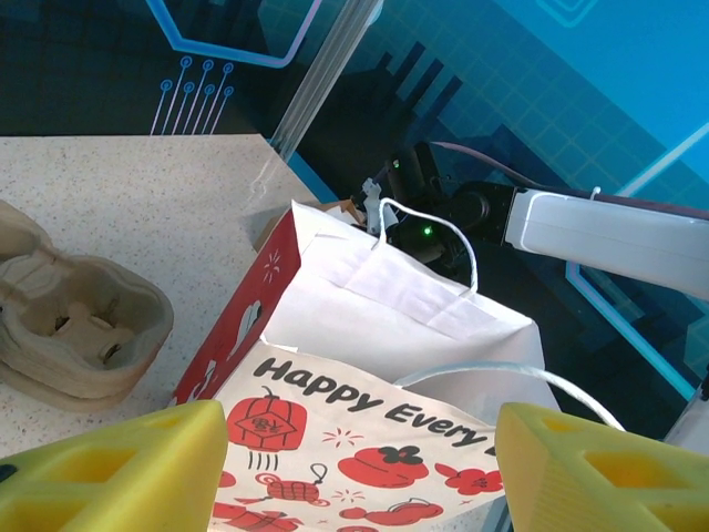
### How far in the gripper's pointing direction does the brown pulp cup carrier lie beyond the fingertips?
Around 22.6 cm.

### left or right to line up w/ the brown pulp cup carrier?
Left.

